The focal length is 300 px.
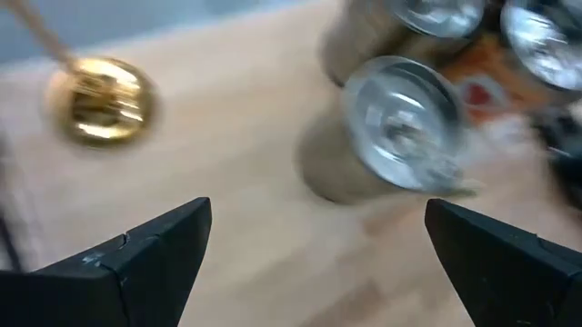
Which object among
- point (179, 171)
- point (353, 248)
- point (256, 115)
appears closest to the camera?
point (179, 171)

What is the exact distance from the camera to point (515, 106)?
22.4 cm

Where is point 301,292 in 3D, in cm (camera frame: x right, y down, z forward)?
(1.0, 15.5, 35.7)

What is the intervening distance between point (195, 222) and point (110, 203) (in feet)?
0.446

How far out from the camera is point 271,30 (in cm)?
24.8

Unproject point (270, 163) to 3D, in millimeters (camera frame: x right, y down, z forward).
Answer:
(-17, -2, 228)

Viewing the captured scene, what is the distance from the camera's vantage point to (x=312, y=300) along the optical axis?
1.177ft

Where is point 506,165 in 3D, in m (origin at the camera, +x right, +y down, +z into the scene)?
(0.347, 0.000, 0.475)

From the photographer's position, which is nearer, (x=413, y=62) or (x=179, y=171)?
(x=413, y=62)

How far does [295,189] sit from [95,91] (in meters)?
0.151

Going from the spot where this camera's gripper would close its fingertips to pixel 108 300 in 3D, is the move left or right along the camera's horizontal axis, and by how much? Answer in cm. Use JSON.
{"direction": "left", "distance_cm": 4.6}

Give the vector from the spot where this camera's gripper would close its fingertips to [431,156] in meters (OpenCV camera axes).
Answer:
(0.068, -0.024, 0.057)

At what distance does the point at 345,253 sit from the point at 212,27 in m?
0.299

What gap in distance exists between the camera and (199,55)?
0.748 ft

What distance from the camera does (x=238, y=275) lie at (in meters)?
0.207

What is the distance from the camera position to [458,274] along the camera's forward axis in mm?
89

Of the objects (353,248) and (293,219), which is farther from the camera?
(353,248)

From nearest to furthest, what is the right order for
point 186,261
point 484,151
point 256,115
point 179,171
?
point 186,261
point 179,171
point 256,115
point 484,151

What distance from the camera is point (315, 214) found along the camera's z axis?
9.02 inches

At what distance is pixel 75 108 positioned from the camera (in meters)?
0.189

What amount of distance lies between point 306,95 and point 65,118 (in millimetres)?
171

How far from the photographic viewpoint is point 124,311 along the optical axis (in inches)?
2.41

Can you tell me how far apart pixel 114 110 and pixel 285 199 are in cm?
13.3

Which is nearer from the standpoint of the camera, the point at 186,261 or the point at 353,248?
the point at 186,261

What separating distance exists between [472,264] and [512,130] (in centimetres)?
52.7

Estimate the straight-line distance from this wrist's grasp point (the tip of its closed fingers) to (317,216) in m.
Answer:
0.122

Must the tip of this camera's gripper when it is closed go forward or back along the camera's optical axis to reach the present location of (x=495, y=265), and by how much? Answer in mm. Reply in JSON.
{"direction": "back", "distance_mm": 34}
